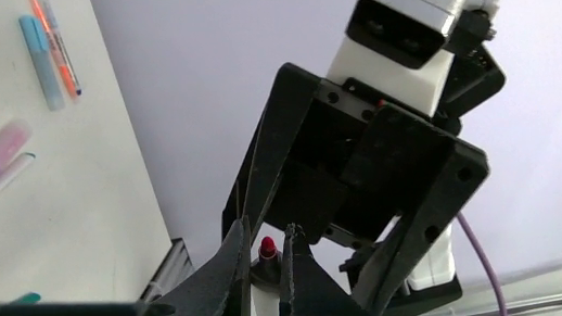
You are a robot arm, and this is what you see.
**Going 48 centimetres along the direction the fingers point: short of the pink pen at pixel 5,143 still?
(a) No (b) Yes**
(a)

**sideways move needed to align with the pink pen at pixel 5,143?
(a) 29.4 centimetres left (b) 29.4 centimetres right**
(a)

